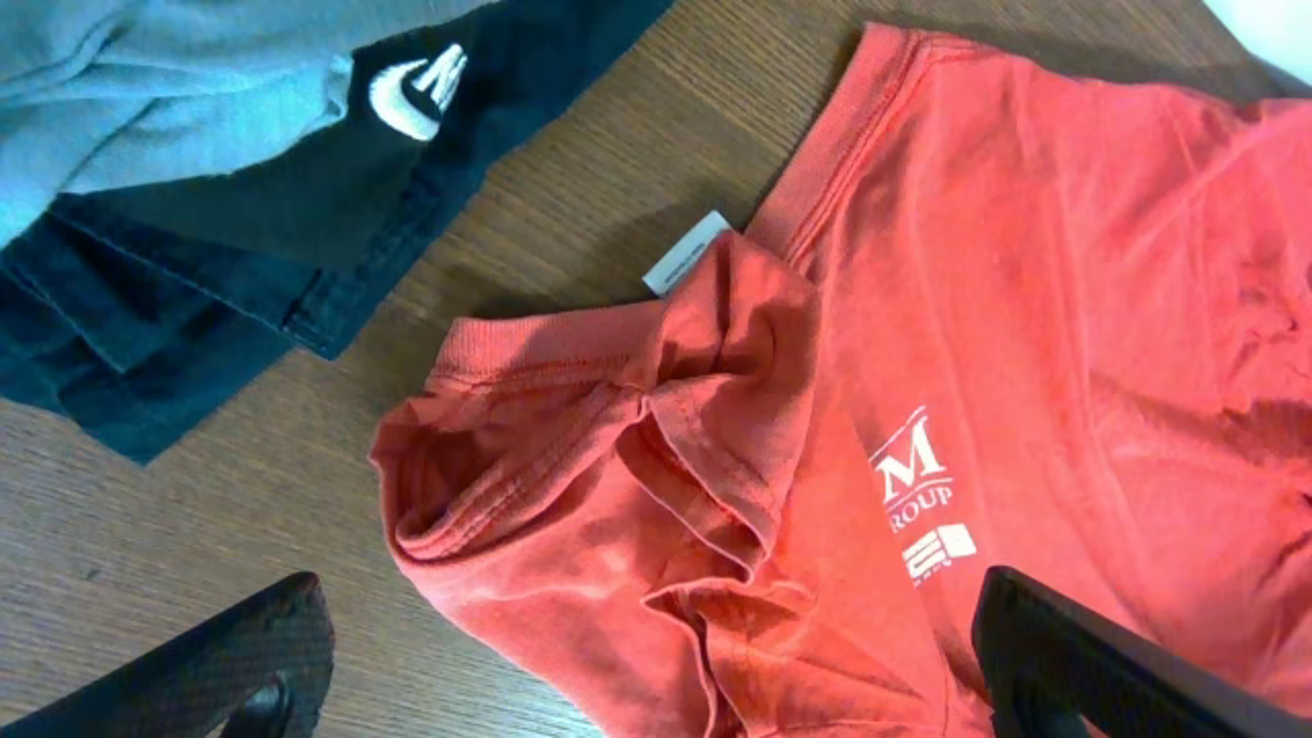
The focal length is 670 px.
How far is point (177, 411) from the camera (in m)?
0.170
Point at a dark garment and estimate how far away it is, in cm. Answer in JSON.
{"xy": [152, 316], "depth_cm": 15.5}
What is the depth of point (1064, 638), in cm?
7.5
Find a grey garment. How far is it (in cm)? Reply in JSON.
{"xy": [160, 91], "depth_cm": 11.3}
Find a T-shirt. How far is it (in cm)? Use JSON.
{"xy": [958, 378], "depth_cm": 25.3}
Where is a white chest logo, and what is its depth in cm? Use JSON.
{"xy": [402, 115], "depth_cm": 14.6}
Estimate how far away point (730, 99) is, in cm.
21.2
